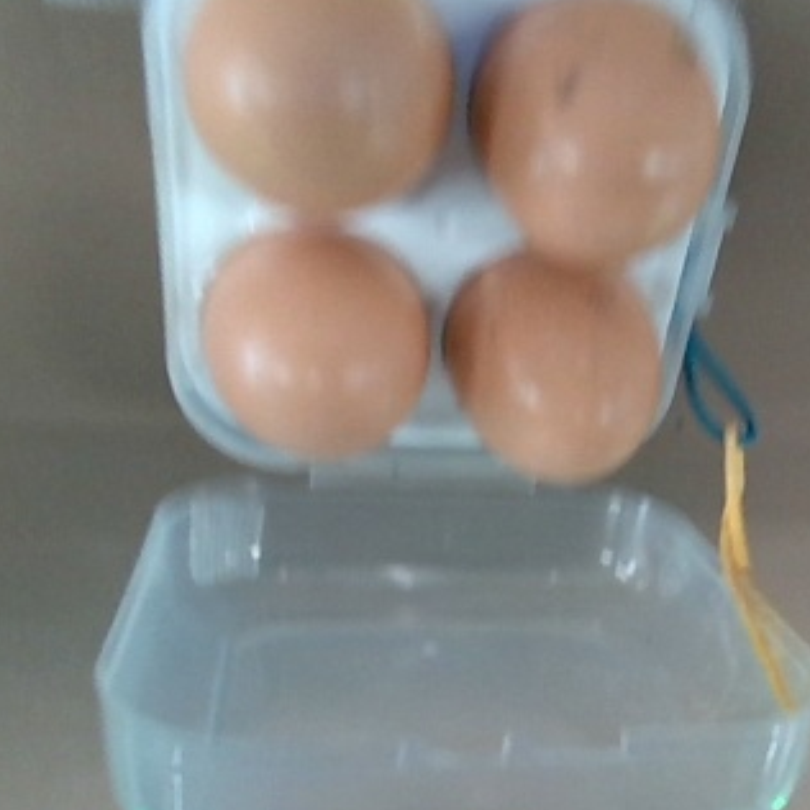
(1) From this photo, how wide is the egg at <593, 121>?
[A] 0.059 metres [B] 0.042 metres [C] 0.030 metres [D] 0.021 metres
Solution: [B] 0.042 metres
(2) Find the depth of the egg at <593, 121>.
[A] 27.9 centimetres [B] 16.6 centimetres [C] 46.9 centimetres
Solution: [B] 16.6 centimetres
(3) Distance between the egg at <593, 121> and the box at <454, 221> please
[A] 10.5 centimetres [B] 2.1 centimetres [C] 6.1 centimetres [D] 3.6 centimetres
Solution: [D] 3.6 centimetres
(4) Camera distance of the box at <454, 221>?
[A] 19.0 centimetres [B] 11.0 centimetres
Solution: [A] 19.0 centimetres
